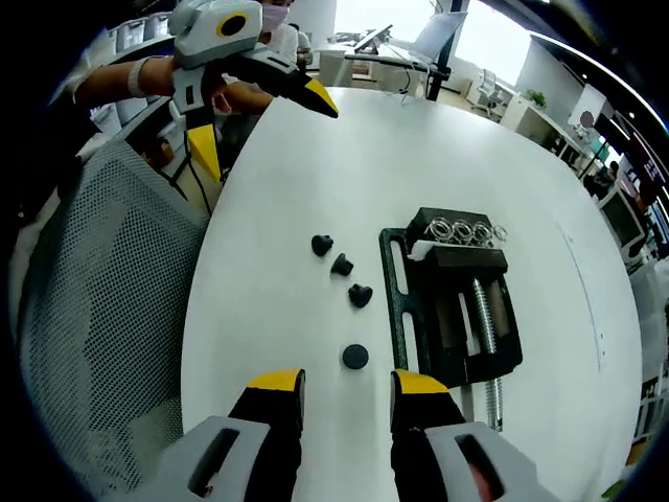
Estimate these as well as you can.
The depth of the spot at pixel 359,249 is 7.9 in.
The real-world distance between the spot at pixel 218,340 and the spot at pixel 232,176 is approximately 8.0 in.
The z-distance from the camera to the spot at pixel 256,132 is 11.9 in.
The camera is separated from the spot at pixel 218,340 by 6.0 in.
